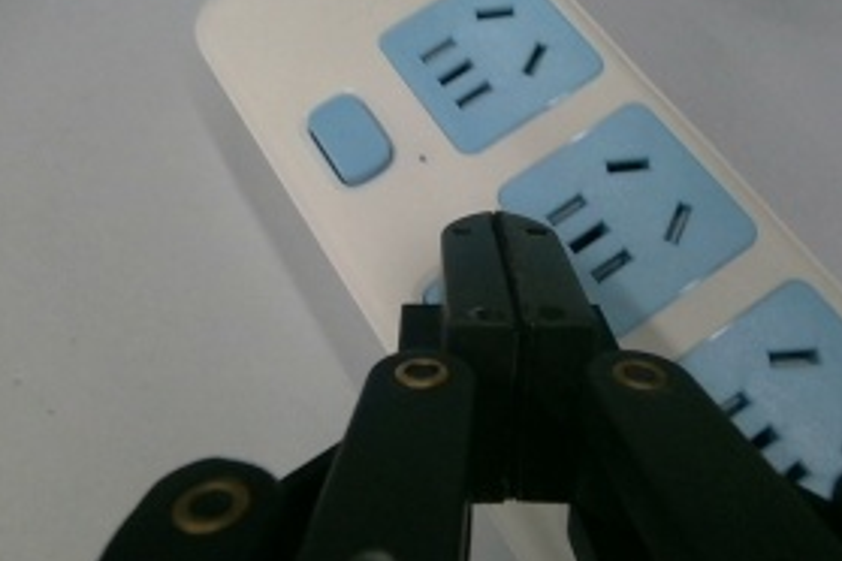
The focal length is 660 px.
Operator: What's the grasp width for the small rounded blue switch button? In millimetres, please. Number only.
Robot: 12
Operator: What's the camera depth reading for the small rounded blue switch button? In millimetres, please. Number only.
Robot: 127
